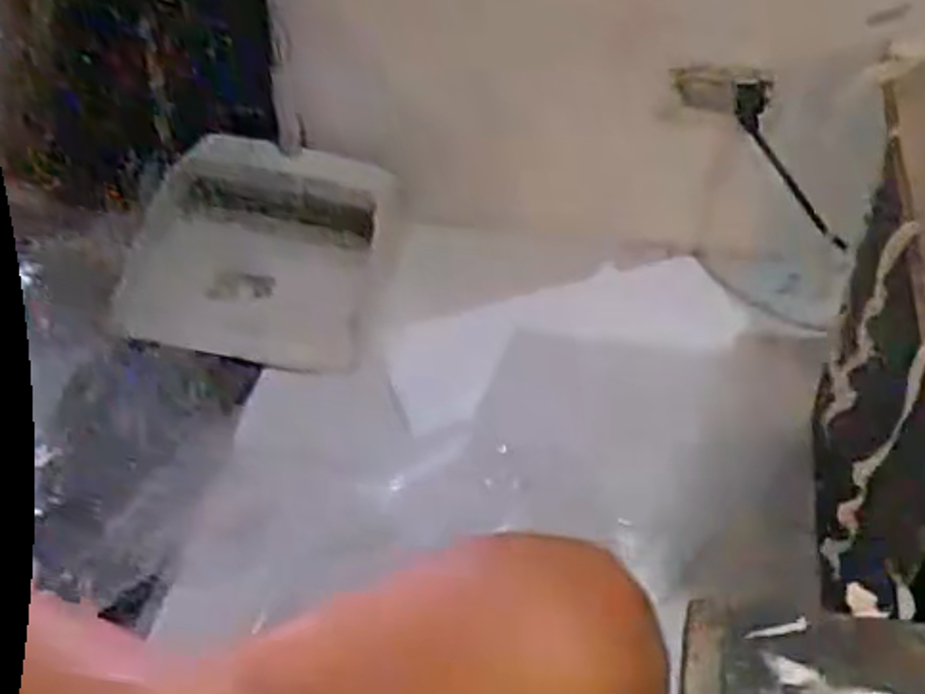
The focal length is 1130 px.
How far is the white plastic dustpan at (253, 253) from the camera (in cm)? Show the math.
Opposite edges: (137, 226), (383, 278)
Real size ≈ 26.4 cm
Size in pixels = sqrt((383 - 137)^2 + (278 - 226)^2) = 251 px
Depth = focal length * real size / size in pixels = 1130 * 26.4 / 251 = 118.9 cm
